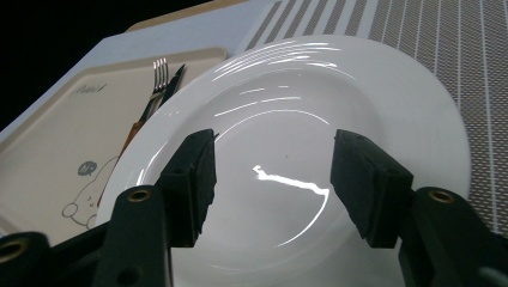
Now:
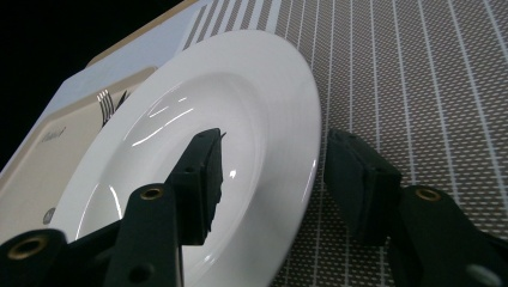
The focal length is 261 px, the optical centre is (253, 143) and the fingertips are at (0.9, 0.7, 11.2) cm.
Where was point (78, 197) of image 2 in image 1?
[141, 158]
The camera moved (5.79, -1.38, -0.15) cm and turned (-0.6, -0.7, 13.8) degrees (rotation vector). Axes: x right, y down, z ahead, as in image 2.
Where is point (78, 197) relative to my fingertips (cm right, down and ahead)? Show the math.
In image 1: (141, 158)
Lens distortion: small
Without the rotation = (141, 158) rotated by (0.6, 0.7, -13.8) degrees = (151, 181)
Shift in x = 151 - 78 = 73 px
Pixels from centre = 151 - 253 = -102 px
Depth = (focal length * move right - pixels from centre * move ahead) / shift = (261 * 5.79 - (-102) * (-0.15)) / 73 = (1511.19 - 15.3) / 73 = 1495.89 / 73 = 20.5 cm
Right of the camera = (x - centre x) * depth / focal length = (78 - 253) * 20.5 / 261 = -13.7 cm
Down from the camera = (y - centre y) * depth / focal length = (197 - 143) * 20.5 / 261 = 4.2 cm
Offset = (right, down, depth) - fingertips = (-13.7, 4.2, 20.5) - (0.9, 0.7, 11.2) = (-14.6, 3.5, 9.3) cm
Between the fingers? no
